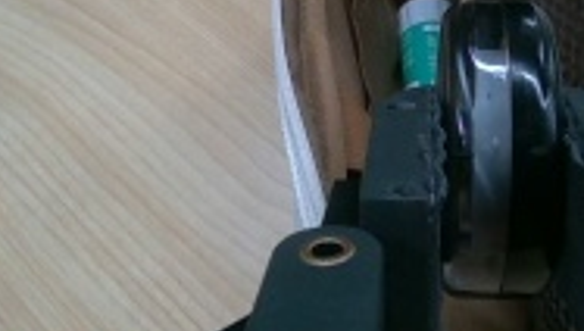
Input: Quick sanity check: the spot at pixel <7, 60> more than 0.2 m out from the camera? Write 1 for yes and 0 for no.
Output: 1
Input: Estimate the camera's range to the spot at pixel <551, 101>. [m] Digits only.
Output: 0.088
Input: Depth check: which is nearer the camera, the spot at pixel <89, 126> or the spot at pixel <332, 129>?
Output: spot at pixel <332, 129>
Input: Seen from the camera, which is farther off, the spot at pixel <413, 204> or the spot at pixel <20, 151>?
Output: spot at pixel <20, 151>
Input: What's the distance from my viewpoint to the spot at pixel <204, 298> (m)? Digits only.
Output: 0.248
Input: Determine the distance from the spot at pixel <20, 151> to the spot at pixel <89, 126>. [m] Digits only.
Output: 0.028
